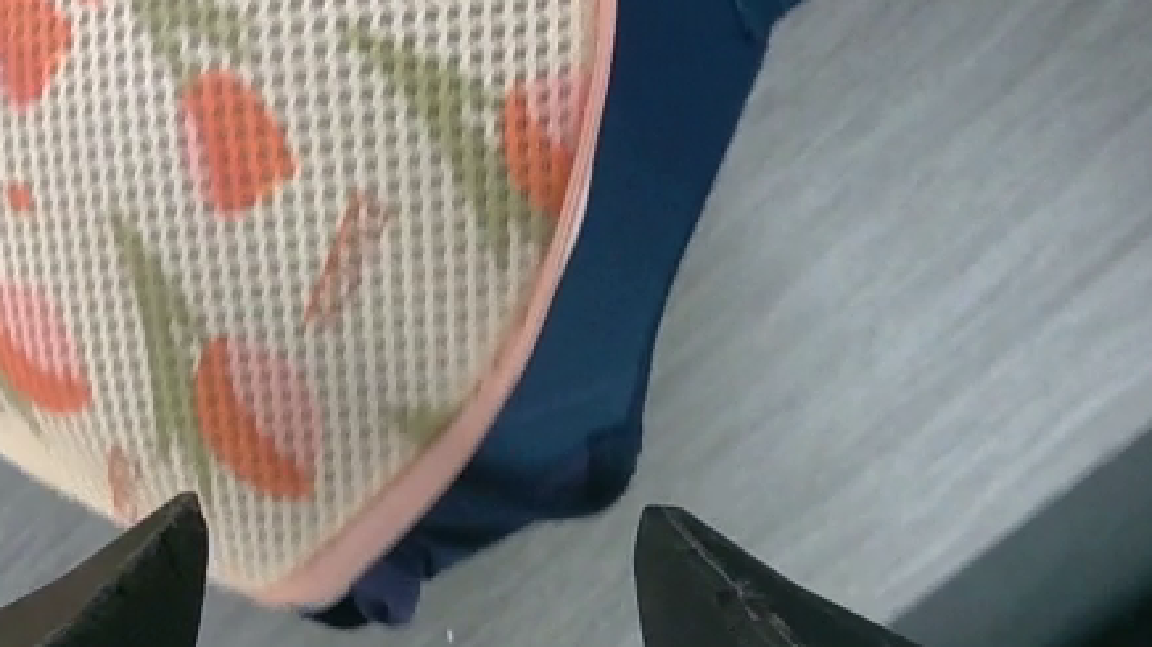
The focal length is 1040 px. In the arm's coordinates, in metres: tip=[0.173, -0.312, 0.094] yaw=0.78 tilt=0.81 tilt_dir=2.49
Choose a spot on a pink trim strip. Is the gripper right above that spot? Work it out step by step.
Pink trim strip: pixel (402, 503)
Going straight down, the gripper lands at: (449, 499)
Offset right in the image ≈ -0.008 m
Offset up in the image ≈ -0.001 m
Image right, in the arm's axes = (cos(yaw), sin(yaw)) = (cos(0.78), sin(0.78)) = (0.711, 0.703)
Image up, in the arm's axes = (-sin(yaw), cos(yaw)) = (-0.703, 0.711)
Move = offset right × image right + offset up × image up = -0.008 × (0.711, 0.703) + (-0.001) × (-0.703, 0.711) = (-0.005, -0.006) m
Target = tip + move = (0.173, -0.312) + (-0.005, -0.006) = (0.168, -0.318) m
Length of the move = √((-0.005)² + (-0.006)²) = 0.008 m
Lined up (within 0.02 m)? 0.008 < 0.02, so yes
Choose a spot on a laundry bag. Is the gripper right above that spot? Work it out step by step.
Laundry bag: pixel (202, 101)
Going straight down, the gripper lands at: (449, 499)
Offset right in the image ≈ -0.039 m
Offset up in the image ≈ 0.063 m
Image right, in the arm's axes = (cos(yaw), sin(yaw)) = (cos(0.78), sin(0.78)) = (0.711, 0.703)
Image up, in the arm's axes = (-sin(yaw), cos(yaw)) = (-0.703, 0.711)
Move = offset right × image right + offset up × image up = -0.039 × (0.711, 0.703) + 0.063 × (-0.703, 0.711) = (-0.072, 0.017) m
Target = tip + move = (0.173, -0.312) + (-0.072, 0.017) = (0.101, -0.295) m
Length of the move = √((-0.072)² + 0.017²) = 0.074 m
Lined up (within 0.02 m)? 0.074 ≥ 0.02, so no
